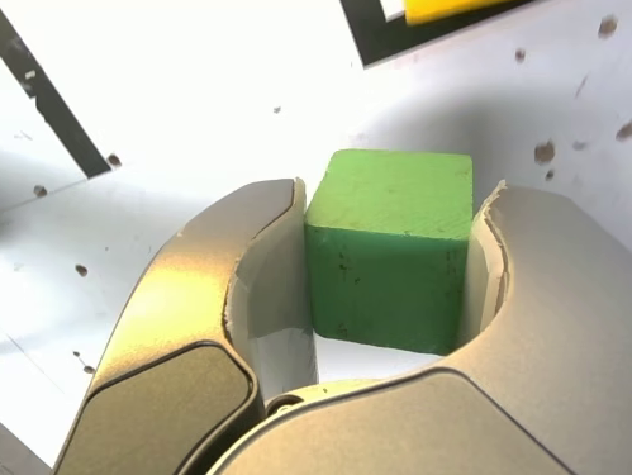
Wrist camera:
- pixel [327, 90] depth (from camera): 26.3 centimetres
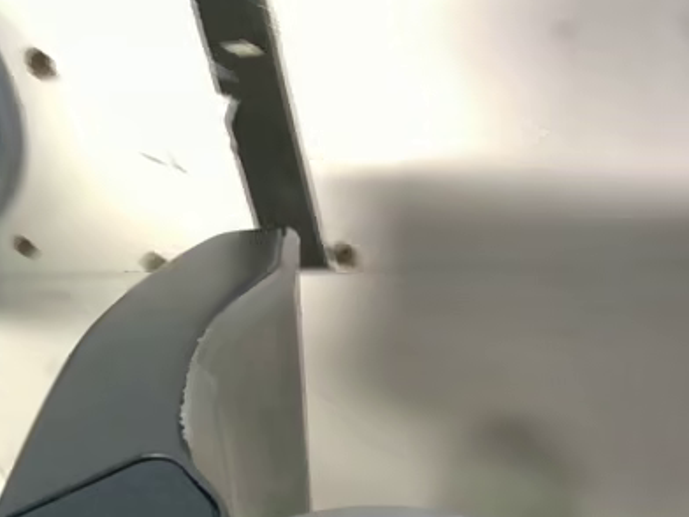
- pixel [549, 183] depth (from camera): 18.2 centimetres
